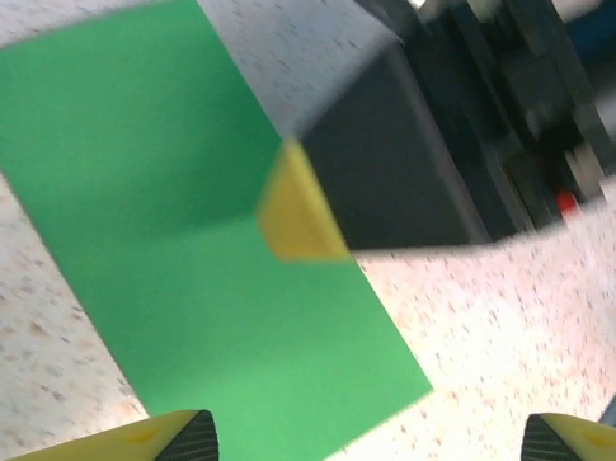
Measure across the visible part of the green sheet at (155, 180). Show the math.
Real span ≈ 21.6 cm
Opposite edges: (64, 30), (324, 457)
Apparent span = sqrt((324 - 64)^2 + (457 - 30)^2) = 500 px
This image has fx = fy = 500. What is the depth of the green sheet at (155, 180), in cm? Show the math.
Distance = focal length * real span / apparent span = 500 * 21.6 / 500 = 21.6 cm
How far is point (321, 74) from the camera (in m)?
0.282
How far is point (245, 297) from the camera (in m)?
0.219
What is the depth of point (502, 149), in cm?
12.7
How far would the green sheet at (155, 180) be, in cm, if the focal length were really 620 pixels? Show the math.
Distance = focal length * real span / apparent span = 620 * 21.6 / 500 = 26.8 cm
